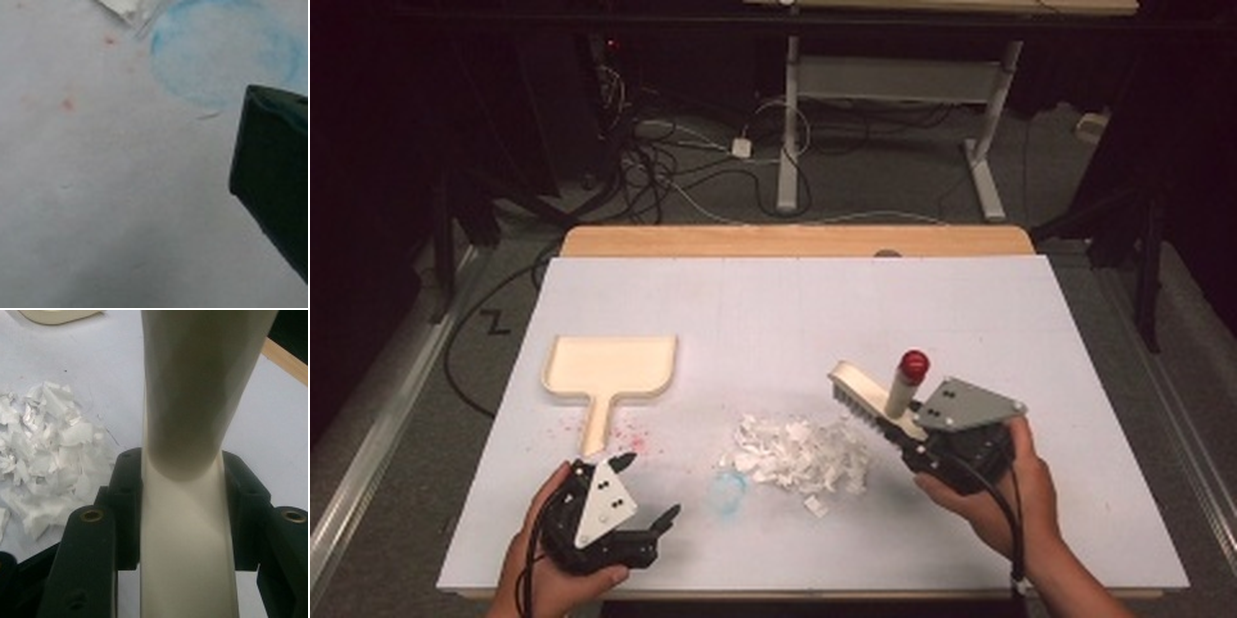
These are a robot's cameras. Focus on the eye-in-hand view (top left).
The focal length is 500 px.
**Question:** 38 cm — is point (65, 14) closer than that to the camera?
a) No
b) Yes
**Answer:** b

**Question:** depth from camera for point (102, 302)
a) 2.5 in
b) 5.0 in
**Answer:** b

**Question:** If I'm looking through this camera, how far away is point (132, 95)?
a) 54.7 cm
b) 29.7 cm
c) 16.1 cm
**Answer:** c

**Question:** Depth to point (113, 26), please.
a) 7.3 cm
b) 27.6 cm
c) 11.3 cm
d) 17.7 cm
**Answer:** d

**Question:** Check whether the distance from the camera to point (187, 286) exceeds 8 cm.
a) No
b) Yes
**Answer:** b

